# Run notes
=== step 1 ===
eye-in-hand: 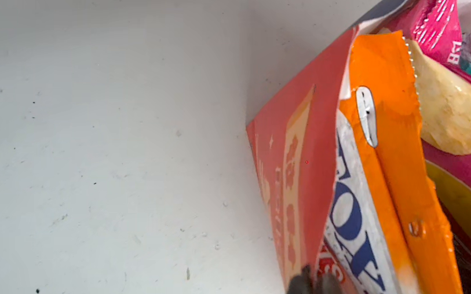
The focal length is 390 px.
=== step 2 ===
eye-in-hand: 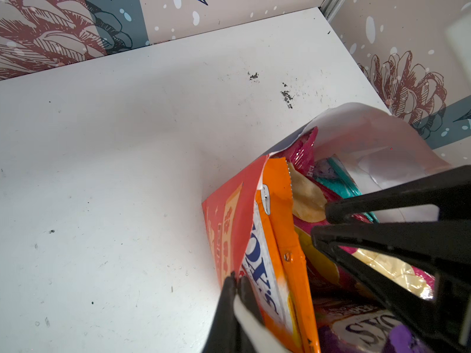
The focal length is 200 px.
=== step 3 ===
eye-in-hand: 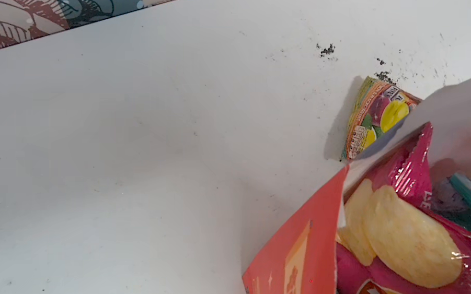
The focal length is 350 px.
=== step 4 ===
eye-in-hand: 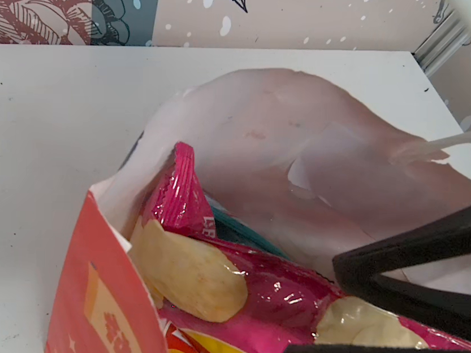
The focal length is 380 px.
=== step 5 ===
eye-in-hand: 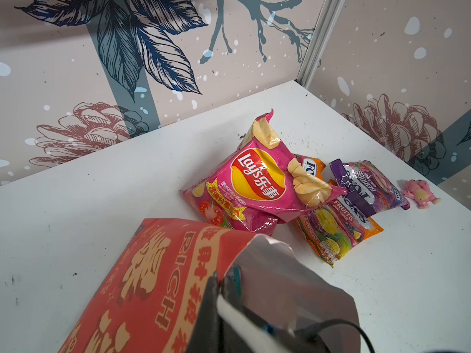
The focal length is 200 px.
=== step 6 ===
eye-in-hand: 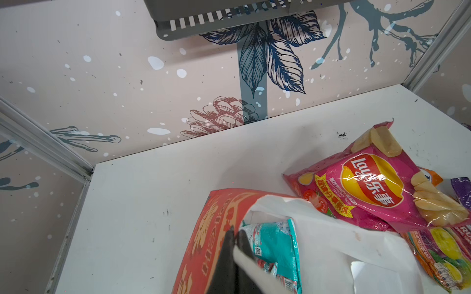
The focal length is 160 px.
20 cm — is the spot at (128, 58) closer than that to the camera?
no

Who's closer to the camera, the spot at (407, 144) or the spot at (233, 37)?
spot at (233, 37)

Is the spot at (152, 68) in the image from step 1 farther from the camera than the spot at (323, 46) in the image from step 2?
no

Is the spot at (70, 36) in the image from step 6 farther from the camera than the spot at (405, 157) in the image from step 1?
yes

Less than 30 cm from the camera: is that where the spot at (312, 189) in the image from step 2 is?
yes

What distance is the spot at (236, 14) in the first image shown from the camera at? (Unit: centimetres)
37.4

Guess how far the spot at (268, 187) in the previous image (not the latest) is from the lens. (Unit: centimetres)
35.0

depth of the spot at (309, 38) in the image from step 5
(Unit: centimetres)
67.8

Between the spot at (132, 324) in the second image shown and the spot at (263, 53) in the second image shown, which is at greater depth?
spot at (263, 53) in the second image shown

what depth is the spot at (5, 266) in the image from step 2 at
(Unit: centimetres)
27.1

